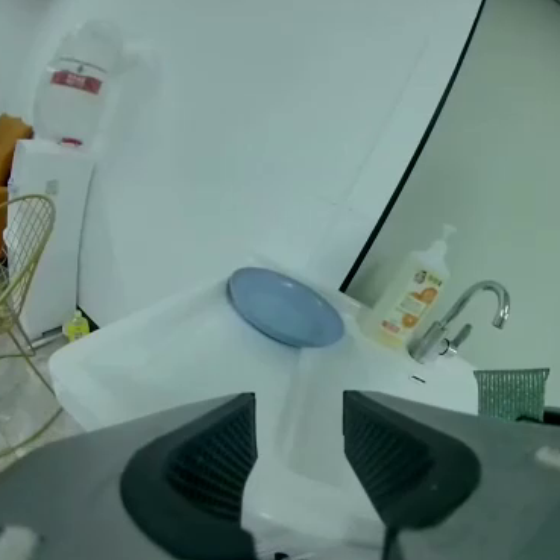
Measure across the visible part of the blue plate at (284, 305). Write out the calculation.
Real size ≈ 24.3 cm
Edges: (228, 281), (341, 338)
Size in the image = √((341 − 228)² + (338 − 281)²) = 127 px
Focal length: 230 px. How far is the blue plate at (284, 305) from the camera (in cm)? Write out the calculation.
Distance = focal length × real size ÷ size in the image = 230 × 24.3 ÷ 127 = 44.0 cm
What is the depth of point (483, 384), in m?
0.210
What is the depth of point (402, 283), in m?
0.458
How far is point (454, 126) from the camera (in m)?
0.538
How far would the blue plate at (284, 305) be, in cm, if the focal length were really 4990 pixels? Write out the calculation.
Distance = focal length × real size ÷ size in the image = 4990 × 24.3 ÷ 127 = 954.8 cm
